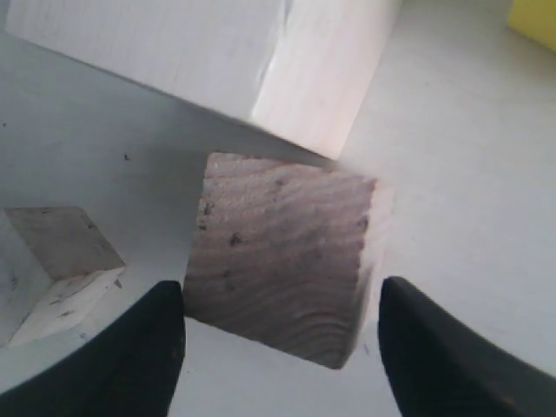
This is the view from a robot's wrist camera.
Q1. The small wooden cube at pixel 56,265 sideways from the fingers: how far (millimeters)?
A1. 85 mm to the left

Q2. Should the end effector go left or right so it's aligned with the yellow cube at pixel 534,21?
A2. Right

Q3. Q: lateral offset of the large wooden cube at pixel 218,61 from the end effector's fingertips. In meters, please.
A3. 0.014 m to the left

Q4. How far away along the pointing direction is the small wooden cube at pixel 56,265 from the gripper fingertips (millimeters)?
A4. Approx. 44 mm

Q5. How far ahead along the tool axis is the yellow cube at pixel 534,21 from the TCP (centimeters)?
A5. Approx. 3.3 cm

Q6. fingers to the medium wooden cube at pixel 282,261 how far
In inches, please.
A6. Approx. 0.7 in

